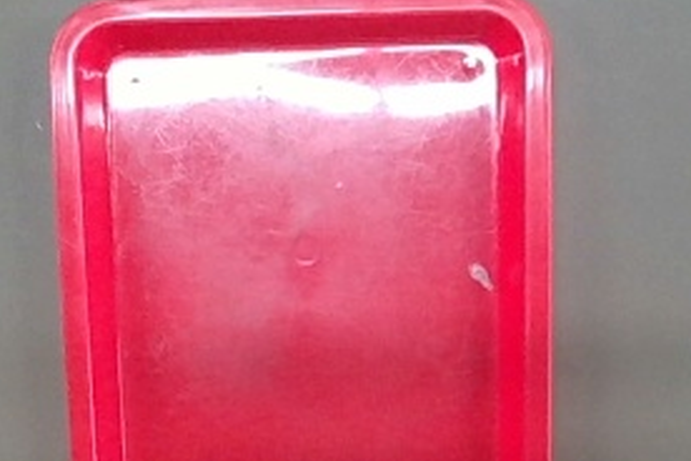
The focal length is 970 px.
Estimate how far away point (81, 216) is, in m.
0.524
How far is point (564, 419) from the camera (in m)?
0.557
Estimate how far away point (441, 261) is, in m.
0.547
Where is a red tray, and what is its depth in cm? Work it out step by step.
Location: (304, 179)
Edge pixels: (66, 297), (549, 292)
Size in the image = sqrt((549 - 66)**2 + (297 - 292)**2) = 483 px
Actual size ~ 26.2 cm
Distance from the camera = focal length * actual size / size in the image = 970 * 26.2 / 483 = 52.6 cm
